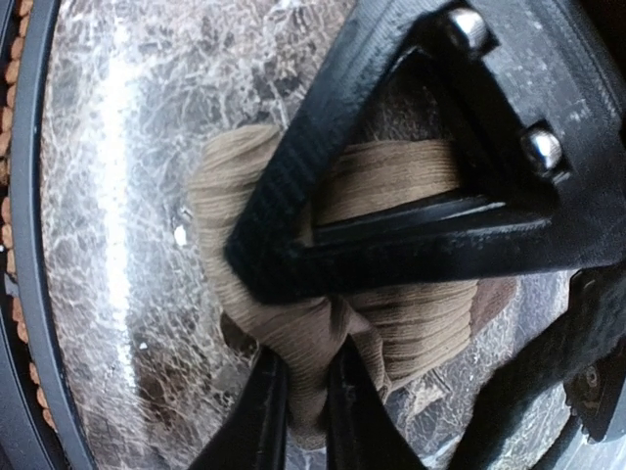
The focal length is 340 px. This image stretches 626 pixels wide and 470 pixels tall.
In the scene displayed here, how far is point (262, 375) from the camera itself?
0.201 feet

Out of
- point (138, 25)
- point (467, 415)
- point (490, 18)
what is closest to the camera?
point (490, 18)

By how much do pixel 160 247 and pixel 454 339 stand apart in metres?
0.097

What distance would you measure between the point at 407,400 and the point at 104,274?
0.112 m

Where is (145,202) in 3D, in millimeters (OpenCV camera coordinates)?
(-42, -9, 82)

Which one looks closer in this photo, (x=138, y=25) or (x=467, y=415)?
(x=138, y=25)

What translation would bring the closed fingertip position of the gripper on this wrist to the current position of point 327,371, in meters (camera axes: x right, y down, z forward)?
(0.004, 0.002, -0.006)

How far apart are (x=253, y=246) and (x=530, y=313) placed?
0.137 metres

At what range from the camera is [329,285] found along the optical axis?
6.3cm

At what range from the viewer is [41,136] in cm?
7.1

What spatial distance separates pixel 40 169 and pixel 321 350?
0.293ft

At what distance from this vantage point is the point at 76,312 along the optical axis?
79 millimetres

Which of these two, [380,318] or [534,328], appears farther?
[534,328]

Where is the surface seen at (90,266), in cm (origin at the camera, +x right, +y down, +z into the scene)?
(-5.9, 0.9, 7.9)

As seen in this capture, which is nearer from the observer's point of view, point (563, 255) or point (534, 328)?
point (563, 255)

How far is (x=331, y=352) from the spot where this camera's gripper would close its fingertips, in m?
0.008

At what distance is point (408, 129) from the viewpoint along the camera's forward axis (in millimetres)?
101

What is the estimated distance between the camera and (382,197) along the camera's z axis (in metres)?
0.085

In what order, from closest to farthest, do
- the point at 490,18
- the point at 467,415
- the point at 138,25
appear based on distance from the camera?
the point at 490,18
the point at 138,25
the point at 467,415

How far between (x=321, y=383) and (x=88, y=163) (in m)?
0.083

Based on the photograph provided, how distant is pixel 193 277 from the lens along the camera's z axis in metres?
0.088

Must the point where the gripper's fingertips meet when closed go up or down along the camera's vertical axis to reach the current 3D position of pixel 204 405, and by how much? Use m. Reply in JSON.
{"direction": "down", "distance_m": 0.023}

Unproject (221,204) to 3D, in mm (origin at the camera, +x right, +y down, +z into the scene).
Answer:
(-18, -7, 71)

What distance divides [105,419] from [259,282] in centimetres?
7.5

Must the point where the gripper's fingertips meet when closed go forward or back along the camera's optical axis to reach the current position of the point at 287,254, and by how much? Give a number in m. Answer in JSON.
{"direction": "back", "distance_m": 0.017}

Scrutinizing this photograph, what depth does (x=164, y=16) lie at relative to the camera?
77 millimetres

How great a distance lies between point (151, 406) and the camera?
87mm
